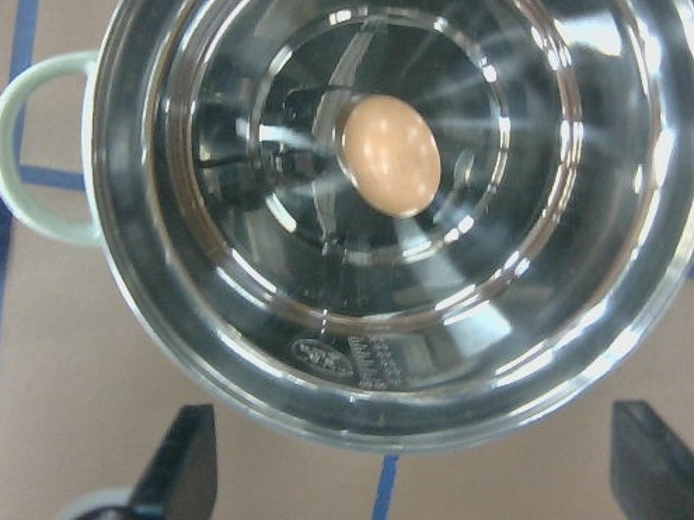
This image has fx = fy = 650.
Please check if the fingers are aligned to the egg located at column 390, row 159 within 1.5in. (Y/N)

N

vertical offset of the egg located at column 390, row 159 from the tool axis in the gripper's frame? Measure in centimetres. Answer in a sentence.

For the arm to point straight at the egg located at column 390, row 159, its up/down shift in the gripper's frame is 5.6cm up.

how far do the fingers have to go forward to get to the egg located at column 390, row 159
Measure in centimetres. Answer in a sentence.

The approach-axis offset between the TCP and the egg located at column 390, row 159 is 12.4cm.

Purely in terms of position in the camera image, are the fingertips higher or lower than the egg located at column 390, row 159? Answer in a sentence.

In the camera image, the fingertips appear lower than the egg located at column 390, row 159.

